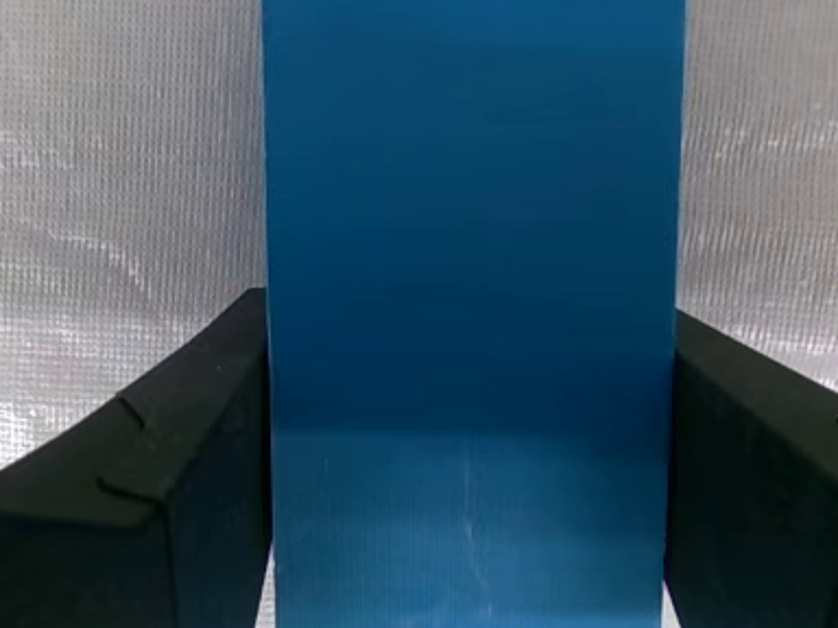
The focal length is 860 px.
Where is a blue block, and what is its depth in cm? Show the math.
Position in the image: (476, 70)
Edge pixels: (270, 311), (673, 307)
Size in pixels = √((673 - 270)² + (311 - 307)²) = 403 px
Real size ≈ 4.0 cm
Distance = focal length × real size / size in pixels = 860 × 4.0 / 403 = 8.5 cm
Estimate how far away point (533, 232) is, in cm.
8.4
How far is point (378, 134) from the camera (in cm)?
8.3
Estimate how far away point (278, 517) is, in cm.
8.6
